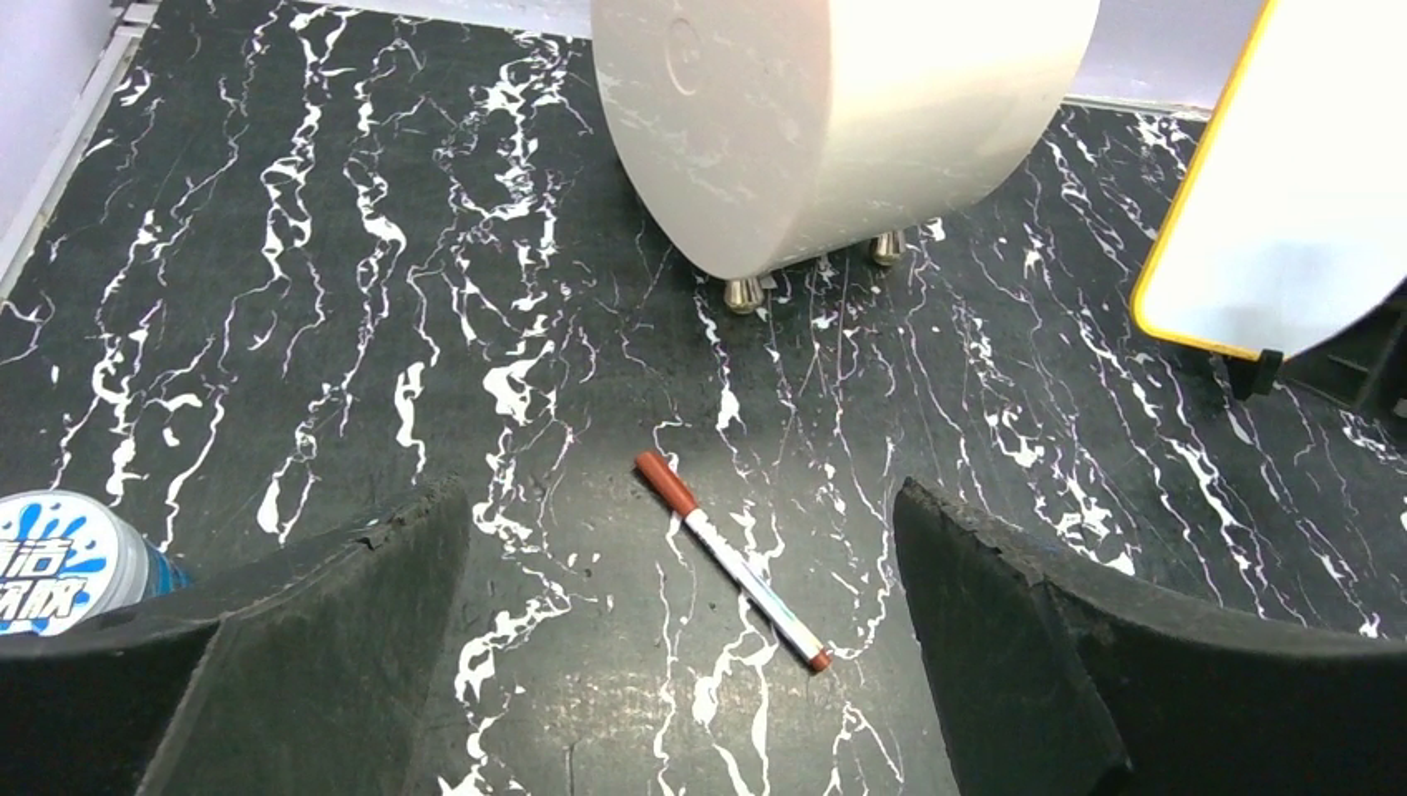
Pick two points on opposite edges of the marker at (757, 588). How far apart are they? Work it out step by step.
True span ≈ 14.1 cm
Edges: (642, 454), (826, 669)
Apparent span = √((826 − 642)² + (669 − 454)²) = 283 px
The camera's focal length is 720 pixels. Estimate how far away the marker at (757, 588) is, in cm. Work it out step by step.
Distance = focal length × true span ÷ apparent span = 720 × 14.1 ÷ 283 = 35.9 cm
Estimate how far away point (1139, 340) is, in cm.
52.5
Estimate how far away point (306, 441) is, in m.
0.36
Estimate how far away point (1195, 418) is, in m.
0.49
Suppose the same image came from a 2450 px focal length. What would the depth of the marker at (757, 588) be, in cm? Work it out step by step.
Distance = focal length × true span ÷ apparent span = 2450 × 14.1 ÷ 283 = 122.1 cm
